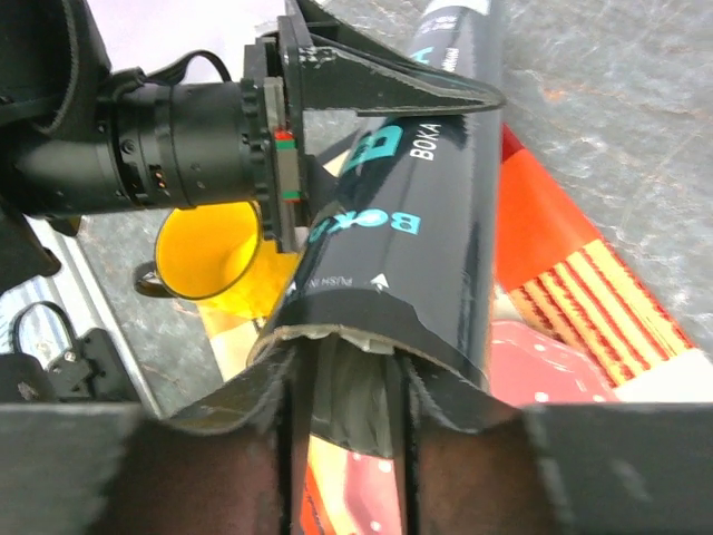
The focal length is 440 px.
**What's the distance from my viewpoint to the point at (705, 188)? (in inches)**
Roughly 12.4 in.

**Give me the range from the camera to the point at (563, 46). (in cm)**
I'd say 38.2 cm.

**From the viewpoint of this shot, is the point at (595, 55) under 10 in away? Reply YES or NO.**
NO

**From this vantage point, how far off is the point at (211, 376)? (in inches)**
Its depth is about 14.9 in.

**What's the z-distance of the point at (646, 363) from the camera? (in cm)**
Roughly 28.8 cm from the viewpoint.

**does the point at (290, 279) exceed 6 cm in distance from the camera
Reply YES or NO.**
YES

